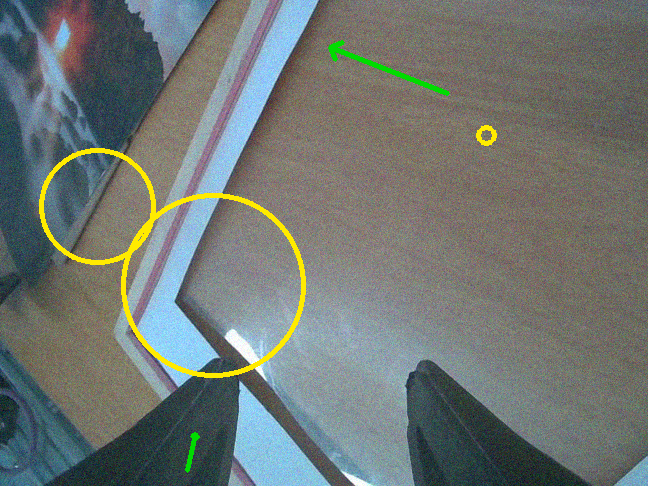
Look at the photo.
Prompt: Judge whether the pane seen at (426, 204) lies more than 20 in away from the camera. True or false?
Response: False.

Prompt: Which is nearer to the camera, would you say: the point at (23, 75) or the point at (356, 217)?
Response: The point at (356, 217).

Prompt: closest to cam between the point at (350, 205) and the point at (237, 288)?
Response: The point at (350, 205).

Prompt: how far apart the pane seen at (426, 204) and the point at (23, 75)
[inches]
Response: 17.9 in.

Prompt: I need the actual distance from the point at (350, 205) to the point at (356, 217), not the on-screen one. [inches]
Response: 0.3 in.

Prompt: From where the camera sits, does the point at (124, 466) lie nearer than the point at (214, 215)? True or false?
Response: True.

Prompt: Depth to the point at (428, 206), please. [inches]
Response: 8.3 in.

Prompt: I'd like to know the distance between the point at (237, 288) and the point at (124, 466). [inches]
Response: 9.1 in.

